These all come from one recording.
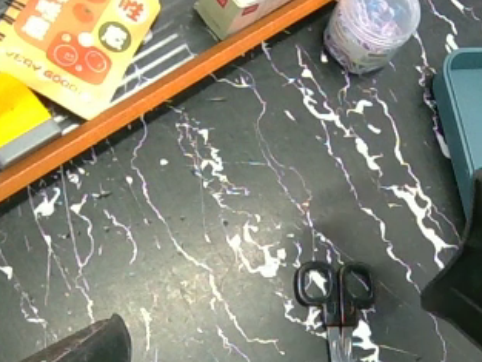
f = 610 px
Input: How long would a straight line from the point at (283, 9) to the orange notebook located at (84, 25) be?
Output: approximately 14.1 cm
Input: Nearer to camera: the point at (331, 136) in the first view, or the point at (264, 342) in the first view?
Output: the point at (264, 342) in the first view
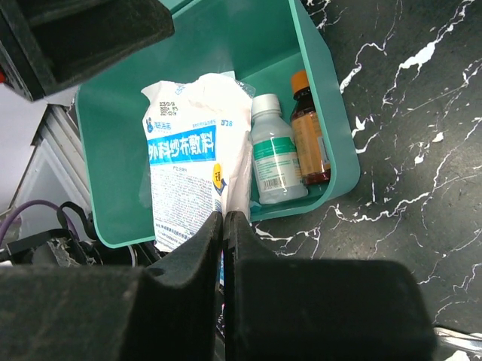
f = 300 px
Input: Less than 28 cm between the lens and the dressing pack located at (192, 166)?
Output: yes
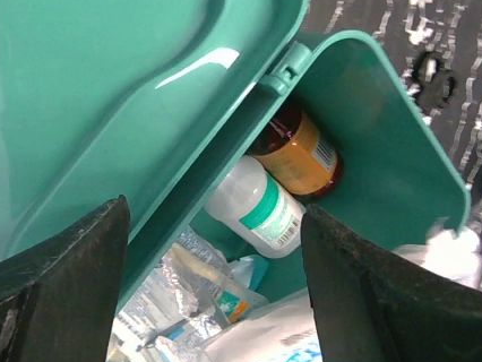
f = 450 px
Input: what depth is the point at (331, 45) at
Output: approximately 18.0 cm
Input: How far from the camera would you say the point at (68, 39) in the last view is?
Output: approximately 15.0 cm
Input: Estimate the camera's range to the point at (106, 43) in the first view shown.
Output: approximately 43.4 cm
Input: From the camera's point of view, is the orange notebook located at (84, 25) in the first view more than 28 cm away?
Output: yes
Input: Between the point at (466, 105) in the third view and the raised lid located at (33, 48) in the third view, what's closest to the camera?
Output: the raised lid located at (33, 48) in the third view
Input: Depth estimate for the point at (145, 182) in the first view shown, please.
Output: approximately 42.5 cm
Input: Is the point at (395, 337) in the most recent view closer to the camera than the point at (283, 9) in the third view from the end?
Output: yes
